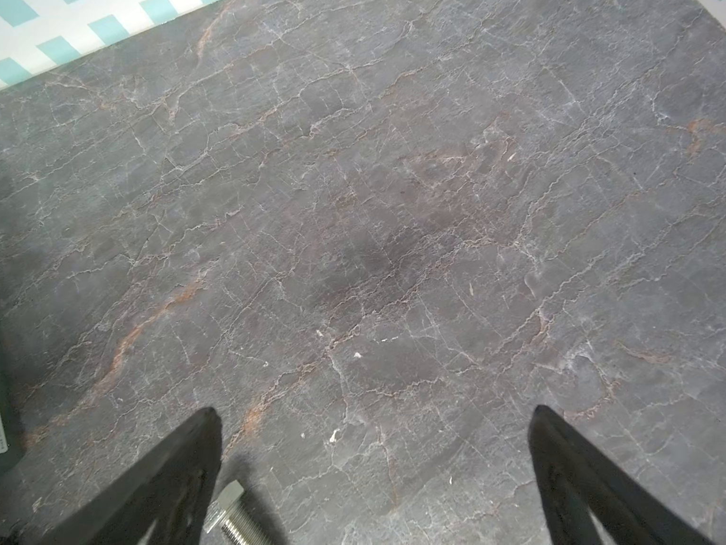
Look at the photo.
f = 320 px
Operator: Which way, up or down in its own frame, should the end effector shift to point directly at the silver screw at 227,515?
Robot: down
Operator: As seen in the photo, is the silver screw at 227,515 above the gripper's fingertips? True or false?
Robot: False
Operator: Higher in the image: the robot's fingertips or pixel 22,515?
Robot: The robot's fingertips
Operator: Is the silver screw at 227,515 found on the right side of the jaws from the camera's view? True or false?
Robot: False
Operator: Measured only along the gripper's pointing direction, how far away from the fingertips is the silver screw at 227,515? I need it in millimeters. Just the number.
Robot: 35
